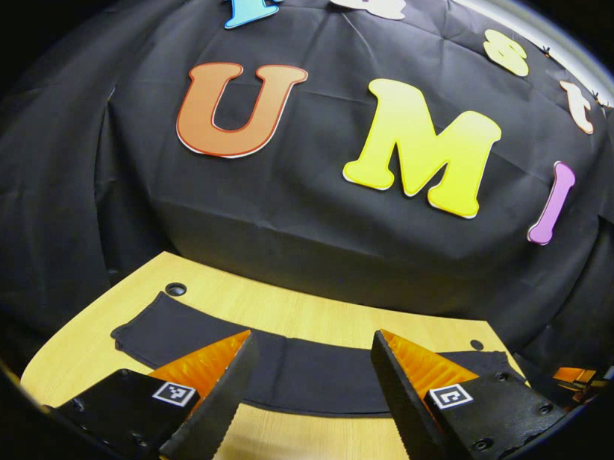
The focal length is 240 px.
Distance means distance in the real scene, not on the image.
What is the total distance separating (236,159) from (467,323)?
0.867m

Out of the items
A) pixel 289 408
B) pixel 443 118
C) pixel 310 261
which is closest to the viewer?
pixel 289 408

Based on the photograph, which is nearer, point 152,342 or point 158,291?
point 152,342

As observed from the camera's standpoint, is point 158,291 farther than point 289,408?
Yes

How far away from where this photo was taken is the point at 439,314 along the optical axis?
1.981 feet

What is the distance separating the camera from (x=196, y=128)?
0.482 metres

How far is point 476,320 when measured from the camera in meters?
0.610

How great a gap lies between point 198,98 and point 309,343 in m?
0.683

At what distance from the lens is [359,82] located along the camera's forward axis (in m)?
0.408

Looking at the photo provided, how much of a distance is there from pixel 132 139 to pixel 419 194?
2.460 feet

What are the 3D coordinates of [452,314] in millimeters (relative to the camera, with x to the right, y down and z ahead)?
(450, 295, 600)

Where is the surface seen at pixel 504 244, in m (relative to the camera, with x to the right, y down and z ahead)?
(0.540, 0.040, 0.491)

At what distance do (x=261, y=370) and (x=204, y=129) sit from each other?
22.99 inches

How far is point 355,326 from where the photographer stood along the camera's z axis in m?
0.531

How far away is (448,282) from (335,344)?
363mm

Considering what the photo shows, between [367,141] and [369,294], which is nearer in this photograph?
[367,141]

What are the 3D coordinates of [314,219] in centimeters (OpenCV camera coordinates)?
(1.7, -2.7, 53.5)

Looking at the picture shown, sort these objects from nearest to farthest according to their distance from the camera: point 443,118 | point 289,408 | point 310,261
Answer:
point 289,408
point 443,118
point 310,261

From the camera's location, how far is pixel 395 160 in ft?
1.510

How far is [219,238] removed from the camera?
581 millimetres

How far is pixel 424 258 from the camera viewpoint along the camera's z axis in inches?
21.01

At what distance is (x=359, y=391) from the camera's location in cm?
33.3

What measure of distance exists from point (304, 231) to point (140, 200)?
19.17 inches
